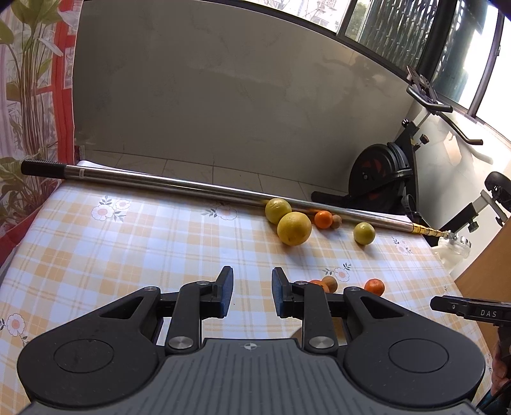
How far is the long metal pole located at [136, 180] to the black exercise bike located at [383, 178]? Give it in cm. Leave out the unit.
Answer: 124.4
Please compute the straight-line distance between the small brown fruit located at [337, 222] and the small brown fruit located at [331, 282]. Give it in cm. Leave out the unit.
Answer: 17.0
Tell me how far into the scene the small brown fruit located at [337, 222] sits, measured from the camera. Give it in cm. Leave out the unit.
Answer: 46.8
